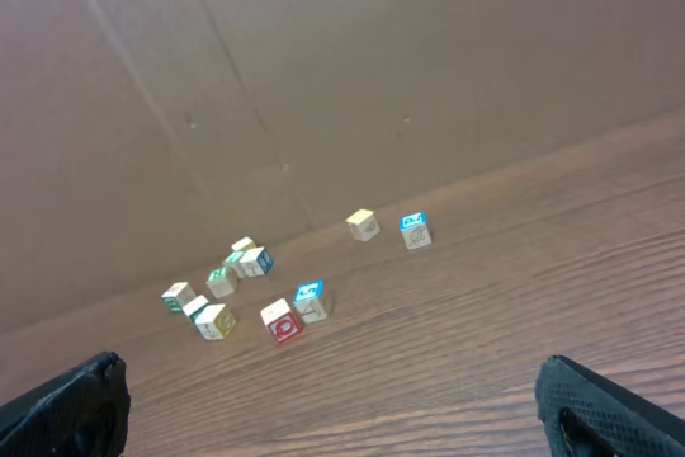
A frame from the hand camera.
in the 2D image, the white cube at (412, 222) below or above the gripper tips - Above.
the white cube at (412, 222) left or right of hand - Right.
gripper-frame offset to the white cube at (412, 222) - Right 8 centimetres, down 12 centimetres, forward 37 centimetres.
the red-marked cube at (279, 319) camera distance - 42 centimetres.
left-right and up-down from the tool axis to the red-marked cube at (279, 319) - Left 7 centimetres, down 19 centimetres.
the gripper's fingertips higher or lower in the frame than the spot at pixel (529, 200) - Lower.
